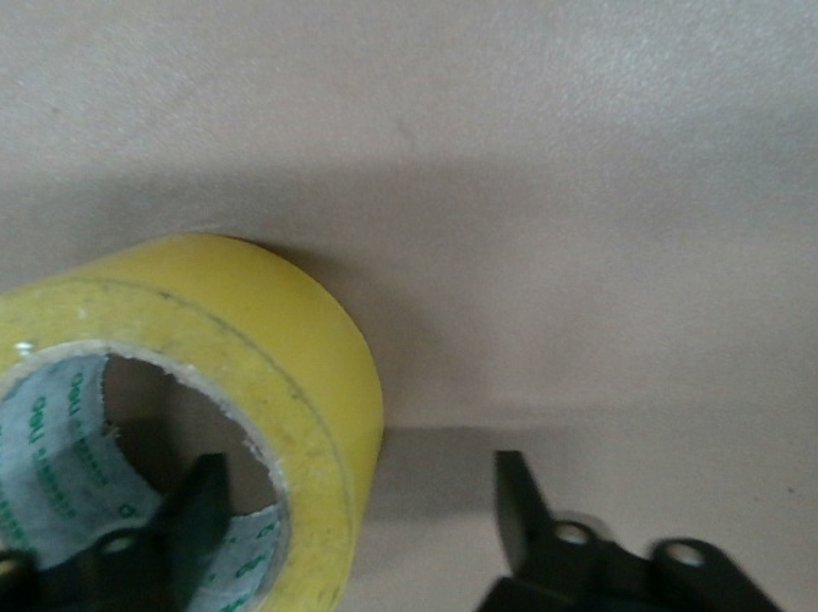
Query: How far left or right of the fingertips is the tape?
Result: Close to 82 millimetres left.
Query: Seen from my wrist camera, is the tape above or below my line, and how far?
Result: Roughly 24 millimetres up.
